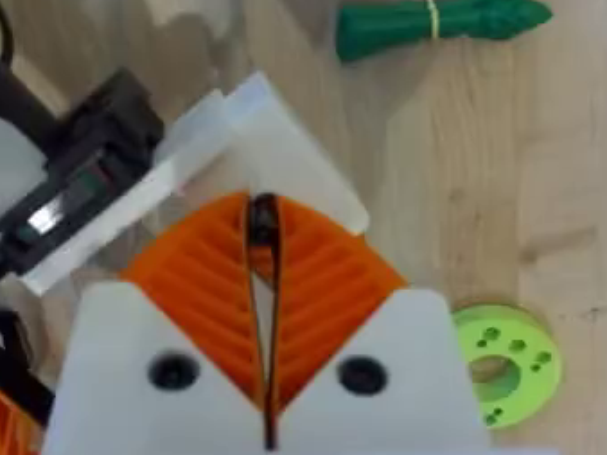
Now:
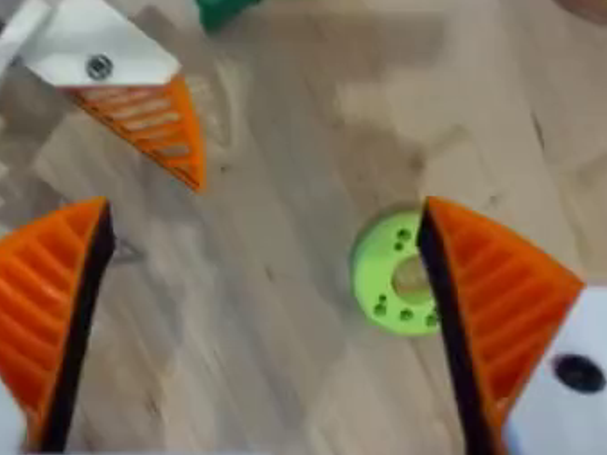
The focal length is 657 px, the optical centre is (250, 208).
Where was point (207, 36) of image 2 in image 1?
[338, 66]
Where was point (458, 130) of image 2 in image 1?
[587, 233]
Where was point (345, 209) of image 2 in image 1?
[432, 285]
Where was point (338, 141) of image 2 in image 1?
[449, 214]
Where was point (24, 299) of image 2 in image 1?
on the gripper
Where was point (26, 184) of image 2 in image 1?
hidden
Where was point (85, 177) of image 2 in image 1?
hidden
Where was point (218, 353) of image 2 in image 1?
hidden
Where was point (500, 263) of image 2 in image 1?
on the gripper
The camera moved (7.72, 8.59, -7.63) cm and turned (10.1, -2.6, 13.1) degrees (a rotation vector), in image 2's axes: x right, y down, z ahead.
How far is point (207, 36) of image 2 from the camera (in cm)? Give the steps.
In image 1: (338, 66)
Lens distortion: small
With the camera's turn undone = (338, 66) rotated by (-10.1, 2.6, -13.1) degrees = (345, 163)
Shift in x = 345 - 207 = 138 px
Pixels from centre = 345 - 250 = 95 px
Depth = (focal length * move right - pixels from centre * move ahead) / shift = (657 * 7.72 - 95 * (-7.63)) / 138 = (5072.04 - (-724.85)) / 138 = 5796.89 / 138 = 42.0 cm
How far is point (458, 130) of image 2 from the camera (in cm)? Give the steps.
In image 1: (587, 233)
Lens distortion: small
With the camera's turn undone = (587, 233) rotated by (-10.1, 2.6, -13.1) degrees = (640, 268)
Shift in x = 640 - 458 = 182 px
Pixels from centre = 640 - 250 = 390 px
Depth = (focal length * move right - pixels from centre * move ahead) / shift = (657 * 7.72 - 390 * (-7.63)) / 182 = (5072.04 - (-2975.7)) / 182 = 8047.74 / 182 = 44.2 cm
